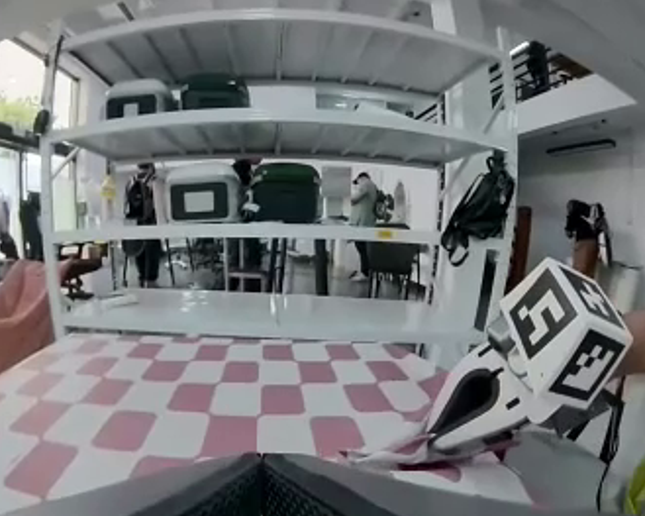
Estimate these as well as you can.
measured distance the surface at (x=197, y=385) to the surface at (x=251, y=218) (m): 0.86
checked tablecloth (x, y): (x=157, y=409)
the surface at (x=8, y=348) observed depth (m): 0.97
